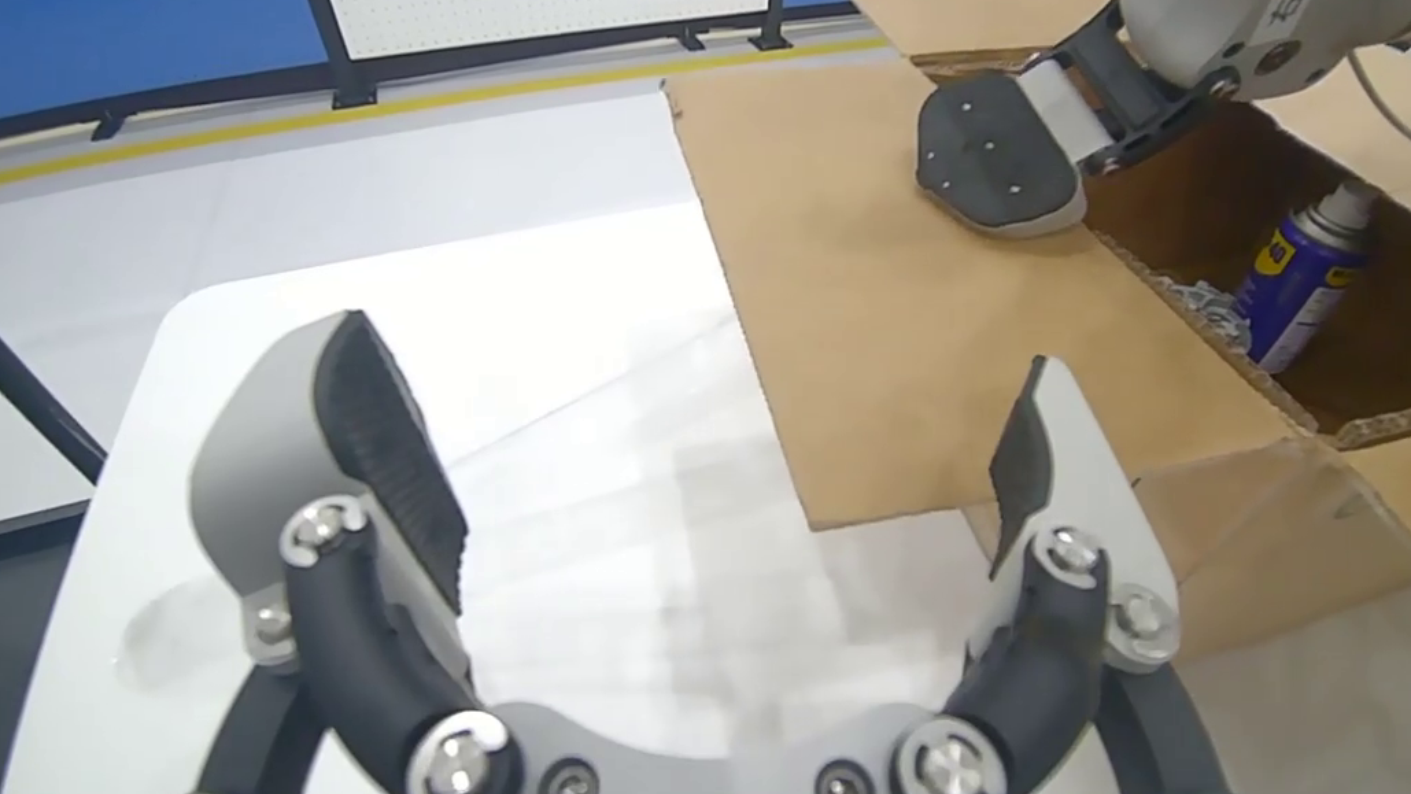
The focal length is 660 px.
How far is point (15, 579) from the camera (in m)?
0.528
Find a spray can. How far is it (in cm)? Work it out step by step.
Pixel: (1304, 276)
Endpoints: (1266, 243), (1341, 299)
Size in the image = √((1341 - 1266)² + (299 - 243)²) = 94 px
Actual size ≈ 4.6 cm
Distance = focal length × actual size / size in the image = 660 × 4.6 / 94 = 32.3 cm
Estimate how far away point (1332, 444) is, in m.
0.144
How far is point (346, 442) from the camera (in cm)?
8.1
